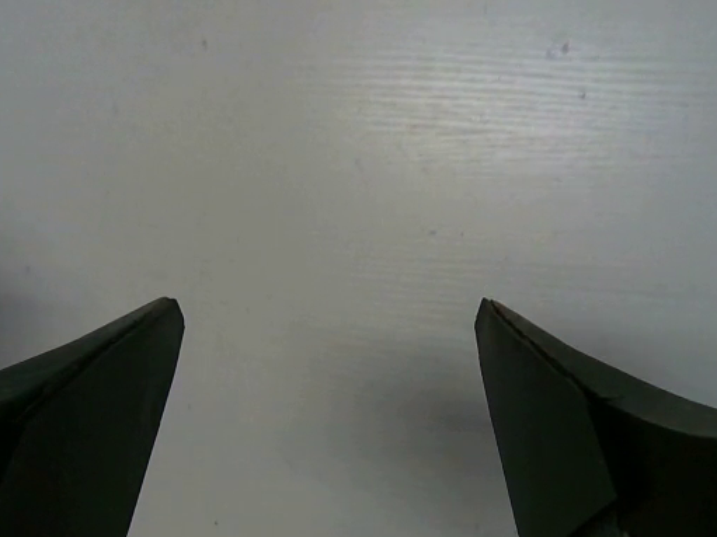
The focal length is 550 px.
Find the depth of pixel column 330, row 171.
It's roughly 281 mm from the lens.

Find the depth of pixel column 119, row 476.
It's roughly 112 mm from the lens.

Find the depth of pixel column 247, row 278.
It's roughly 302 mm from the lens.

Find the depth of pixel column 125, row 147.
It's roughly 320 mm from the lens.

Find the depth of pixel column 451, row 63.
It's roughly 258 mm from the lens.

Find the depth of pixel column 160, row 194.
It's roughly 315 mm from the lens.

